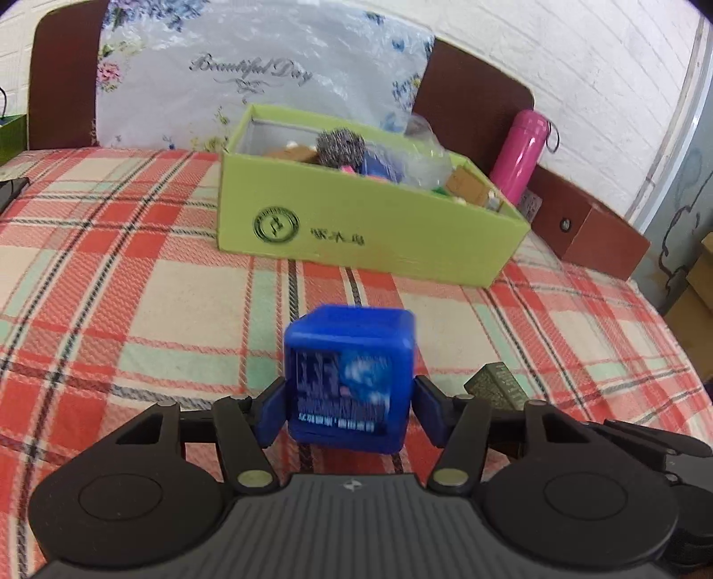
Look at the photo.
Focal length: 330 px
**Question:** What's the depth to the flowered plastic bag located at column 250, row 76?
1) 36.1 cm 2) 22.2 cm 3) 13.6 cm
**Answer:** 1)

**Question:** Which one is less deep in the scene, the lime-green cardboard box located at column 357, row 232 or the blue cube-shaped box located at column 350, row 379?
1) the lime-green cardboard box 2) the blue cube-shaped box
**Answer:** 2)

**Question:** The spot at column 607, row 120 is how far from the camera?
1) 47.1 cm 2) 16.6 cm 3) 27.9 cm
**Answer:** 1)

